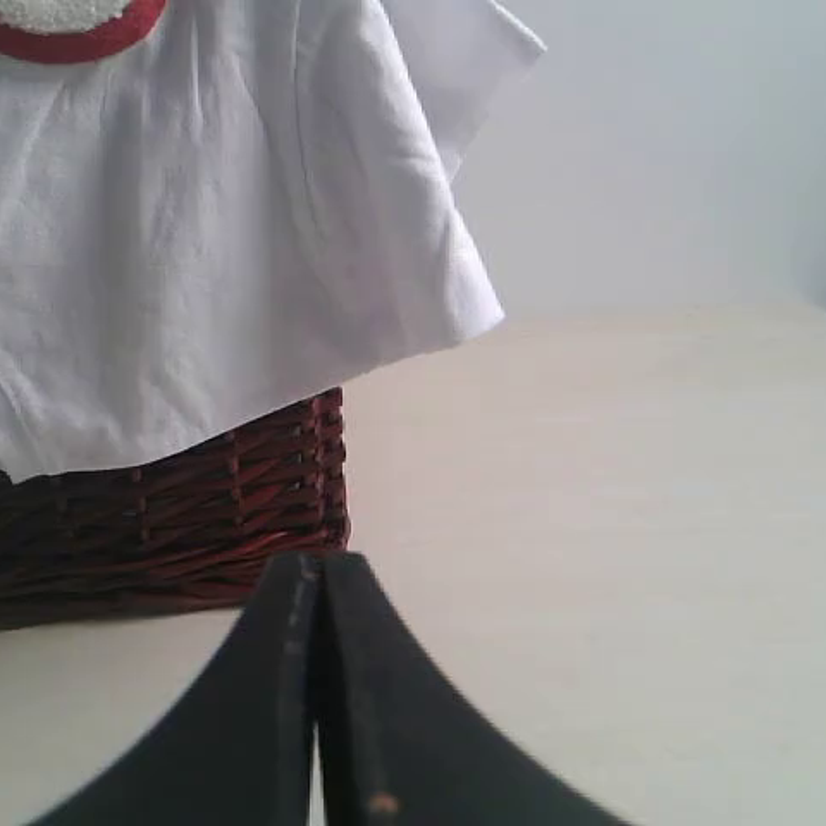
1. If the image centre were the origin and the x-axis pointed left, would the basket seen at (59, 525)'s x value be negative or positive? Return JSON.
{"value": "positive"}
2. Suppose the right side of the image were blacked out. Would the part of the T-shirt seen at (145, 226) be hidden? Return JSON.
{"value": "no"}
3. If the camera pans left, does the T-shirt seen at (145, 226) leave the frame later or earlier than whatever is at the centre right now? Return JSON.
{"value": "later"}
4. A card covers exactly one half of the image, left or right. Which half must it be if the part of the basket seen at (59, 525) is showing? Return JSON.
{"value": "right"}
